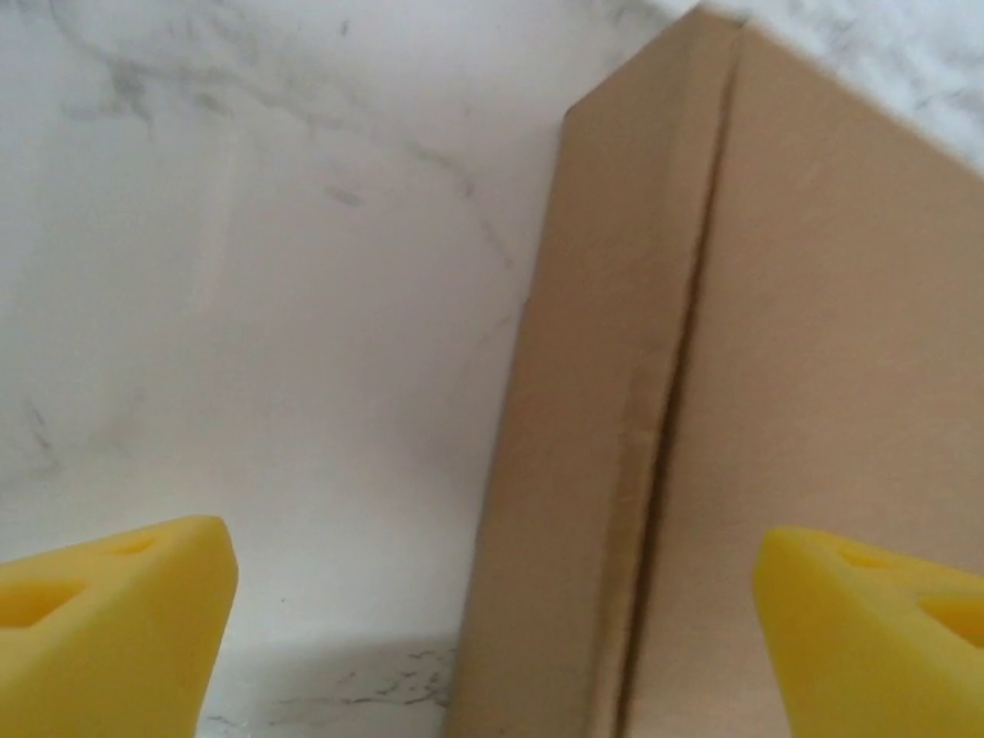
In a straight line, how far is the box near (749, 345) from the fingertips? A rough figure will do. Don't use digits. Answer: Six centimetres.
